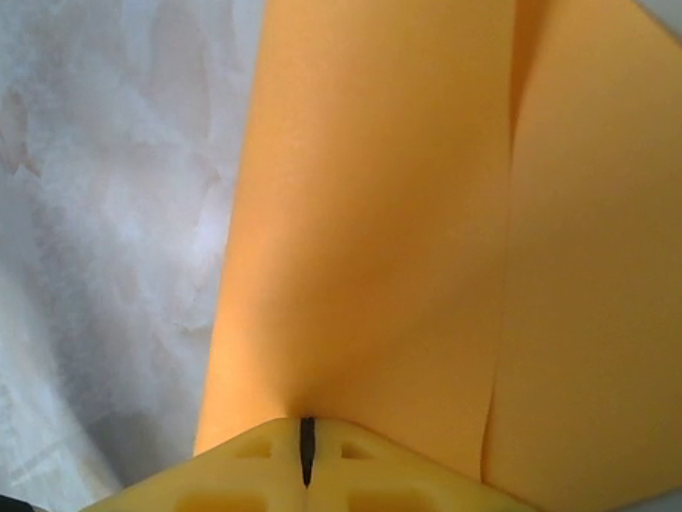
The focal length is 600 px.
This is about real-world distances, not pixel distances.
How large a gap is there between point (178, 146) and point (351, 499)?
7.0cm

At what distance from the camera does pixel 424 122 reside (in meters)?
0.065

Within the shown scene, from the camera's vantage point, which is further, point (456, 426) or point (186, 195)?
point (186, 195)

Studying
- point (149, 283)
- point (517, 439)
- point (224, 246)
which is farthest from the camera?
point (149, 283)

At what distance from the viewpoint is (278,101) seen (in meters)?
0.078

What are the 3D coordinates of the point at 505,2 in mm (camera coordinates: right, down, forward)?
(16, -24, 56)

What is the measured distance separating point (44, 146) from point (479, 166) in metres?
0.140

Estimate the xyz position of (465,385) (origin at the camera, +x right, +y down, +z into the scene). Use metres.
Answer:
(0.014, 0.015, 0.071)

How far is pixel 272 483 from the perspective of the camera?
7.1cm

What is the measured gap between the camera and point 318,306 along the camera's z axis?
82 millimetres

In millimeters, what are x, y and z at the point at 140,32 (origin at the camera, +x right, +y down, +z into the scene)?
(-38, -43, 110)

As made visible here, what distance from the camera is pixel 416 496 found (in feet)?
0.236

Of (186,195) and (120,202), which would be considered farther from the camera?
(120,202)

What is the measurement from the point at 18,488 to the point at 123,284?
21.3 cm

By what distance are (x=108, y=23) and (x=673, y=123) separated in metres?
0.108

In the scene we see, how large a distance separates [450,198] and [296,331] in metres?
0.032

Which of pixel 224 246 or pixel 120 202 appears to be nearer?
pixel 224 246

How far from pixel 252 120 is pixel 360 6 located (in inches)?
1.03

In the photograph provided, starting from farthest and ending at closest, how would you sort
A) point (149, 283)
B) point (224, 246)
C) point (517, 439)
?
point (149, 283) > point (224, 246) > point (517, 439)

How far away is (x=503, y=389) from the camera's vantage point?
0.068 m

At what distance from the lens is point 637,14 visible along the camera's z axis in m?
0.050

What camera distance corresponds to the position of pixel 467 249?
0.218 ft

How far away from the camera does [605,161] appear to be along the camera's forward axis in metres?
0.054
